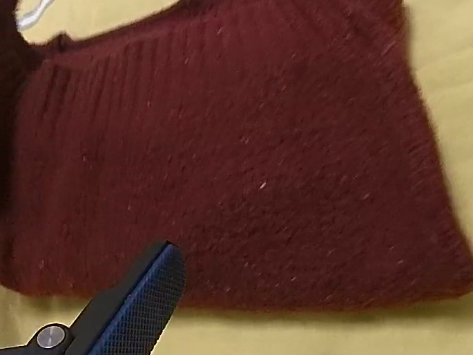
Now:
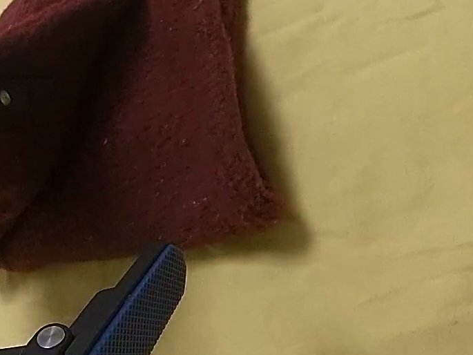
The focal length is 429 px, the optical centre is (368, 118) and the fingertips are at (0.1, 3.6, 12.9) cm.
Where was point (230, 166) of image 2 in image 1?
[446, 231]
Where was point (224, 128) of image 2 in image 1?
[438, 191]
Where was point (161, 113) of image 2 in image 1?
[338, 162]
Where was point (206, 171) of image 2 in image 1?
[401, 232]
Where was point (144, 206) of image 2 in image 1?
[313, 261]
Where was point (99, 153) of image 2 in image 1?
[255, 196]
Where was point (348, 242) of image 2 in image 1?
out of view
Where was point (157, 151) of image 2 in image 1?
[332, 203]
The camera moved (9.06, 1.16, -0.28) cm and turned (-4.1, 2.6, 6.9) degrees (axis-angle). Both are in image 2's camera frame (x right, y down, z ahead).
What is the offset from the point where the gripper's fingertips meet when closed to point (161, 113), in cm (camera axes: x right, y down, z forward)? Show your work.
Match in image 1: (338, 162)
Lens distortion: too large to triangulate
Depth by eye: about 22.3 cm
Right of the camera: about -11.8 cm
Down from the camera: about -0.3 cm
From the fingertips = (right, down, depth) - fingertips = (-11.8, -0.3, 22.3) - (0.1, 3.6, 12.9) = (-11.9, -3.9, 9.4) cm
Between the fingers? no
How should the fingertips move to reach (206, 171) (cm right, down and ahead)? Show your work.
Match in image 1: (401, 232)
Lens distortion: large, but it mostly cancels out here
With the camera's turn undone = (401, 232) rotated by (4.1, -2.6, -6.9) degrees = (393, 196)
Shift in x = 393 - 206 = 187 px
Pixels from centre = 393 - 368 = 25 px
Depth = (focal length * move right - pixels from centre * move ahead) / shift = (429 * 9.06 - 25 * (-0.28)) / 187 = (3886.74 - (-7)) / 187 = 3893.74 / 187 = 20.8 cm
Right of the camera: about -8.4 cm
Down from the camera: about 2.7 cm
From the fingertips = (right, down, depth) - fingertips = (-8.4, 2.7, 20.8) - (0.1, 3.6, 12.9) = (-8.5, -0.9, 7.9) cm
Between the fingers? no
